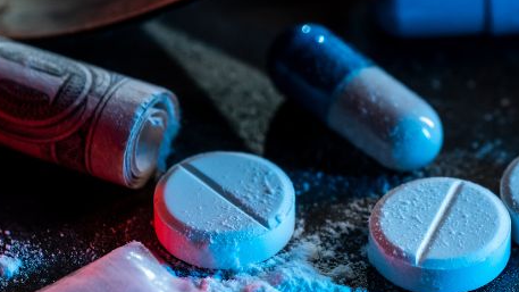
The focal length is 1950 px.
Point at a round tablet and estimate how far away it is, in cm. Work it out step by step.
Position in the image: (438, 236)
Opposite edges: (367, 236), (508, 236)
Size in pixels = 508 − 367 = 141 px
Physical size ≈ 1.1 cm
Distance from the camera = focal length × physical size ÷ size in pixels = 1950 × 1.1 ÷ 141 = 15.2 cm
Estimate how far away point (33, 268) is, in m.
0.159
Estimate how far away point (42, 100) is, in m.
0.163
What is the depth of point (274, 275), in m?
0.157
